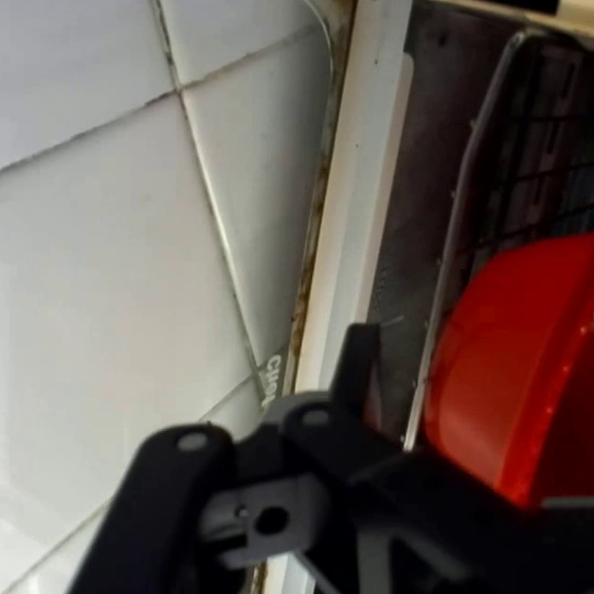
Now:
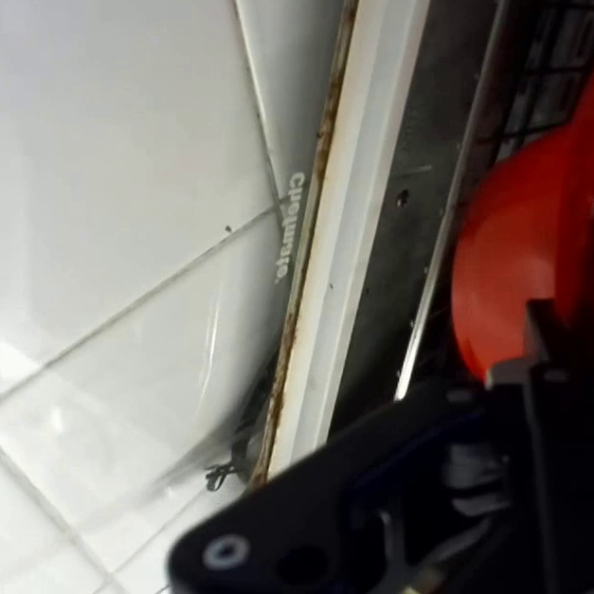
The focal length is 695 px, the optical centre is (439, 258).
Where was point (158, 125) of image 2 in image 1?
[139, 323]
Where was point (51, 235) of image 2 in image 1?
[35, 443]
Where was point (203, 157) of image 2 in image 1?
[182, 342]
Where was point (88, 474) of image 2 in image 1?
out of view
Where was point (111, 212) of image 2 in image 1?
[94, 410]
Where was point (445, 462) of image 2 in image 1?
on the gripper
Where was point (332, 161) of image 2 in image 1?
[307, 335]
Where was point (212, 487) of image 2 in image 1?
out of view
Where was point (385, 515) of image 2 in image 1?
on the gripper
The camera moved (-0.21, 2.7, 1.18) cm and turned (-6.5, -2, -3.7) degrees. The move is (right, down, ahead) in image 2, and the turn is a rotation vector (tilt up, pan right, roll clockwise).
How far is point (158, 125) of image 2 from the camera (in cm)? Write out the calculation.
In image 1: (139, 323)
Lens distortion: small
Corrected for the turn = (139, 323) rotated by (6.5, 2, 3.7) degrees = (167, 225)
Shift in y = 225 - 125 = 100 px
Pixels from centre = 225 - 258 = -33 px
Depth = (focal length * move down - pixels from centre * move ahead) / shift = (695 * 2.7 - (-33) * 1.18) / 100 = (1876.5 - (-38.94)) / 100 = 1915.44 / 100 = 19.2 cm
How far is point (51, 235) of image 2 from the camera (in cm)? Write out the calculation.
In image 1: (35, 443)
Lens distortion: small
Corrected for the turn = (35, 443) rotated by (6.5, 2, 3.7) degrees = (67, 334)
Shift in y = 334 - 235 = 99 px
Pixels from centre = 334 - 258 = 76 px
Depth = (focal length * move down - pixels from centre * move ahead) / shift = (695 * 2.7 - 76 * 1.18) / 99 = (1876.5 - 89.68) / 99 = 1786.82 / 99 = 18.0 cm
